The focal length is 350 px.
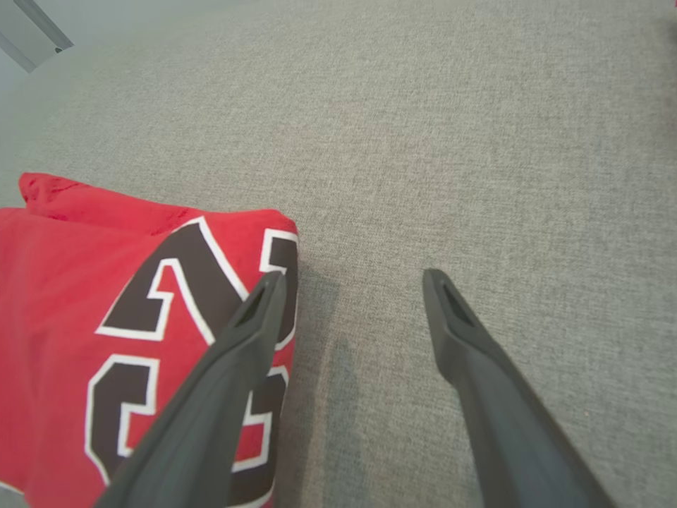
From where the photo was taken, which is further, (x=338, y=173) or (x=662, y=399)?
(x=338, y=173)

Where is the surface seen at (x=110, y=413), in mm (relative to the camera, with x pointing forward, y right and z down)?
(110, -73, 51)

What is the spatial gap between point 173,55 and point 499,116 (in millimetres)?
297

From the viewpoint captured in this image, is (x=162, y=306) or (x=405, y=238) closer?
(x=162, y=306)

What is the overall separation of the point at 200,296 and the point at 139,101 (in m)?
0.256

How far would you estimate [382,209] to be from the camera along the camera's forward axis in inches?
6.45

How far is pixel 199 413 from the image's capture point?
0.063m

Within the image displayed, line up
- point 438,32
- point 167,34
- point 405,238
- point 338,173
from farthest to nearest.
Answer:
point 167,34, point 438,32, point 338,173, point 405,238

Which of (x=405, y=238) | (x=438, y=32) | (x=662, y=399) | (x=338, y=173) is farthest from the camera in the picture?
(x=438, y=32)

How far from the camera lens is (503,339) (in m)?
0.126

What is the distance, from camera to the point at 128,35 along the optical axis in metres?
0.392

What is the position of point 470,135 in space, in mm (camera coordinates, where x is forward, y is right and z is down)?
(168, 65, -58)

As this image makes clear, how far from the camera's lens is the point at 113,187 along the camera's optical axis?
0.789 ft

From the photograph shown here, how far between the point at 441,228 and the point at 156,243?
0.125m

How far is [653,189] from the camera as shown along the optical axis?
0.132m

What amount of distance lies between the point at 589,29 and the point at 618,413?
19.7 cm

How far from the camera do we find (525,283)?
131 millimetres

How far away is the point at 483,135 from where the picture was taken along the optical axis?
0.546 ft

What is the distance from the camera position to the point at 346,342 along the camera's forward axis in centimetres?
14.3

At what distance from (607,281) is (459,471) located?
85 mm

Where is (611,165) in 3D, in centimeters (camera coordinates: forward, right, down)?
(14.2, 11.5, -3.7)

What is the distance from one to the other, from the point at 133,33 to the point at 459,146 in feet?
1.381

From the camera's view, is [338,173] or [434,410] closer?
[434,410]
